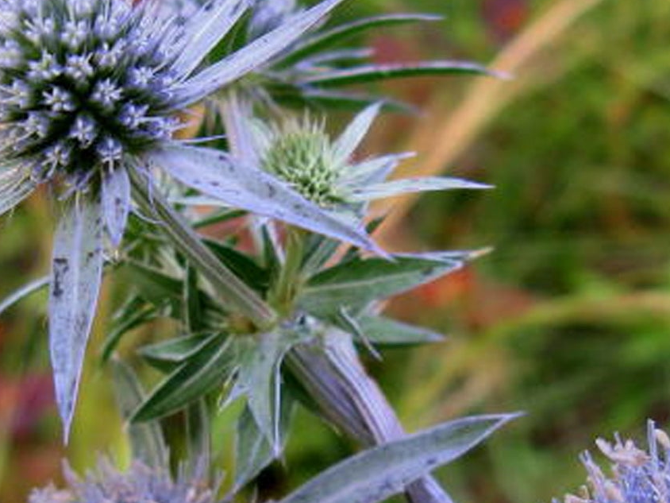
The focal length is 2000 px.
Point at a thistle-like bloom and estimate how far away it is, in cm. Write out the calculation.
Pixel: (336, 167)
Opposite edges: (254, 141), (483, 185)
Size in the image = √((483 − 254)² + (185 − 141)²) = 233 px
Physical size ≈ 1.5 cm
Depth = focal length × physical size / size in the image = 2000 × 1.5 / 233 = 12.9 cm
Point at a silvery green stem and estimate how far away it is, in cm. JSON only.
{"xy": [422, 497], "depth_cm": 13.3}
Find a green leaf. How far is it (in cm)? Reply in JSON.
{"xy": [363, 482], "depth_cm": 12.9}
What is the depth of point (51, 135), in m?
0.12
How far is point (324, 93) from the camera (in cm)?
14.7
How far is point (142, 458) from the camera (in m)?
0.14
